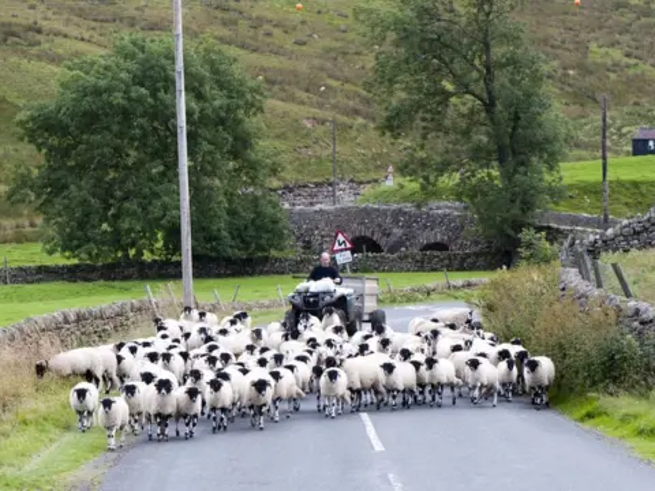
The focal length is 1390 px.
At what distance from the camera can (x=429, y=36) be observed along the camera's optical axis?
232 feet

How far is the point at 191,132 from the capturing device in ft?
227

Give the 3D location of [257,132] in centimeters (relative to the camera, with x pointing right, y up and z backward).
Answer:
(-374, 599, -7382)

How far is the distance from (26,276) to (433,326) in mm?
40351

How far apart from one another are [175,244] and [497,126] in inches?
695

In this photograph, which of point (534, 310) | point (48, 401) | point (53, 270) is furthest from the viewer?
point (53, 270)

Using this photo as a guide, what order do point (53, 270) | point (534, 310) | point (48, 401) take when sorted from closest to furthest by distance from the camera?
point (48, 401) → point (534, 310) → point (53, 270)

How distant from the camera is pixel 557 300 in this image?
29.1m

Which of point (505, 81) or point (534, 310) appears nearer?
point (534, 310)

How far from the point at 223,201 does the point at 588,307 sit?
44450 mm

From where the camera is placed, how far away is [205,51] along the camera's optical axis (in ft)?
244

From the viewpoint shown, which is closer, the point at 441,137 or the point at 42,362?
the point at 42,362

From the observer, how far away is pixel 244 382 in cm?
2287

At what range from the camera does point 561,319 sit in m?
26.3

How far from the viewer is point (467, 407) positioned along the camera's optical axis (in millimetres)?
24683

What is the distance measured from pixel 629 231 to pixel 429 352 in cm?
1945

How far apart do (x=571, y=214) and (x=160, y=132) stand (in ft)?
70.3

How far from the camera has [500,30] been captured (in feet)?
231

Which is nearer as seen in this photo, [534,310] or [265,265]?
[534,310]

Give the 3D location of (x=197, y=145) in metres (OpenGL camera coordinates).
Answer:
(-6.44, 4.96, -68.61)

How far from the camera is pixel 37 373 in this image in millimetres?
26403

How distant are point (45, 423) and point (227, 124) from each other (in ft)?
165

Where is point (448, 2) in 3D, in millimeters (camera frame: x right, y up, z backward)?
(6323, 12754, -72472)
